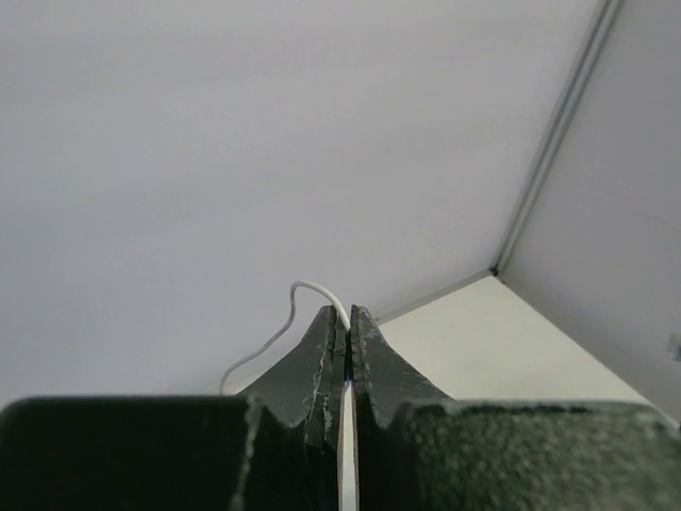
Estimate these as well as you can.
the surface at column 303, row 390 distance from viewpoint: 8.0 cm
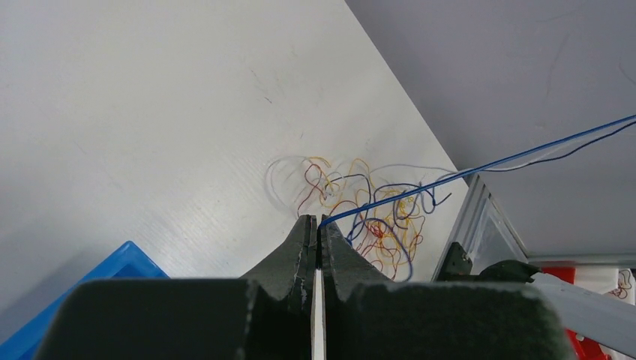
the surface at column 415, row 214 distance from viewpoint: 55.9 cm
